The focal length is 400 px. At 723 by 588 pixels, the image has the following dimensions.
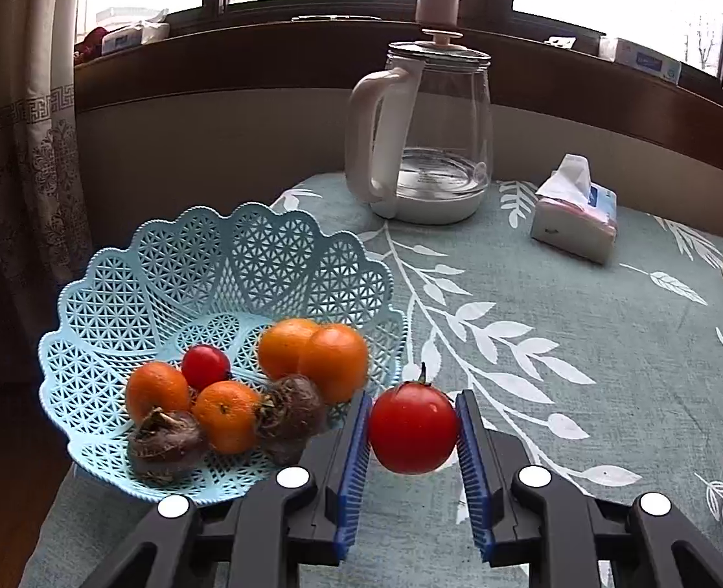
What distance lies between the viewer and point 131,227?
0.796 meters

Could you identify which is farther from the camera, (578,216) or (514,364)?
(578,216)

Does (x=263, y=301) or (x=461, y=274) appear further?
(x=461, y=274)

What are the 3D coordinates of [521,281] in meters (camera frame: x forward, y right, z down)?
(0.332, 0.140, -0.011)

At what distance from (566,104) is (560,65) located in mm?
65

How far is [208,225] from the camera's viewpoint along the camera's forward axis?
0.932 ft

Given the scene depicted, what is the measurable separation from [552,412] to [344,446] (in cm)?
18.8

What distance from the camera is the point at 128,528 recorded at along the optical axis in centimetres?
15.1

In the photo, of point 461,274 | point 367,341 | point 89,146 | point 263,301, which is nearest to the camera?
point 367,341

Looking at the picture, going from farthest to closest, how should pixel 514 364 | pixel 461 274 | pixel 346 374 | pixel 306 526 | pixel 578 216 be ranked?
pixel 578 216 → pixel 461 274 → pixel 514 364 → pixel 346 374 → pixel 306 526

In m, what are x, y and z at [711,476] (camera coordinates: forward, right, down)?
(0.169, 0.231, 0.125)

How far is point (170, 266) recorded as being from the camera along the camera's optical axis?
0.275 meters

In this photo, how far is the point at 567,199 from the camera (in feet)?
1.246

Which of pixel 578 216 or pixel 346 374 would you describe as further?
pixel 578 216

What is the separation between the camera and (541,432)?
215 mm

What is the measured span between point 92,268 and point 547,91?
2.038ft

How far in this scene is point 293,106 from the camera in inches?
23.84

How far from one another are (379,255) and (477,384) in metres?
0.156

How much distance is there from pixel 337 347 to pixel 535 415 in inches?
5.27

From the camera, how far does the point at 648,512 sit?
55 millimetres

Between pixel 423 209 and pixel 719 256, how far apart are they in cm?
46.4

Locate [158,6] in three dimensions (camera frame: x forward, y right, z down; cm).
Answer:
(62.3, -47.2, -62.7)

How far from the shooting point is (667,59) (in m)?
0.415
